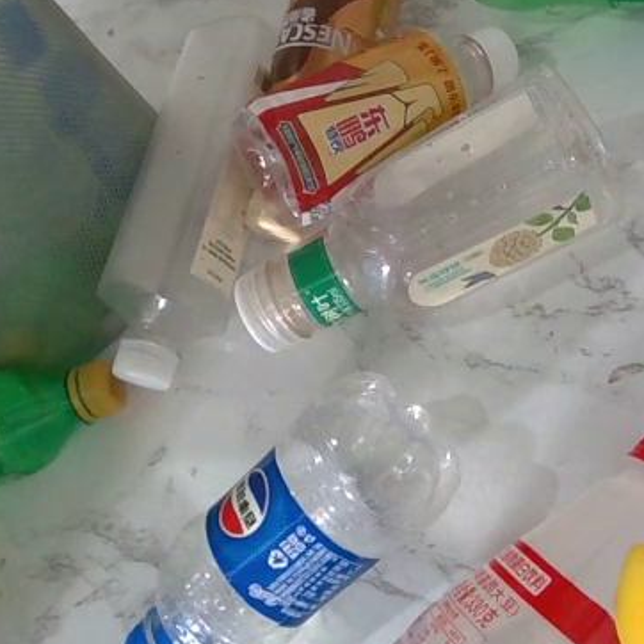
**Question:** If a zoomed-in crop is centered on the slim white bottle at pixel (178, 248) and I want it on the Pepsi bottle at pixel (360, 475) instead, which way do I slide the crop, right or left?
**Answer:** right

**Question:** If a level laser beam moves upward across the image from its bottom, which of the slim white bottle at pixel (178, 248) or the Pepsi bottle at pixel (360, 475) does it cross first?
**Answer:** the Pepsi bottle

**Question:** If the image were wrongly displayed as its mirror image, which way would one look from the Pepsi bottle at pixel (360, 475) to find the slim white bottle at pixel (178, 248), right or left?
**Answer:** right

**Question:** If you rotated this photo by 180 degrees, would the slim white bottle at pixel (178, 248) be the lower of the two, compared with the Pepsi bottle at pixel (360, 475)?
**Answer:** yes

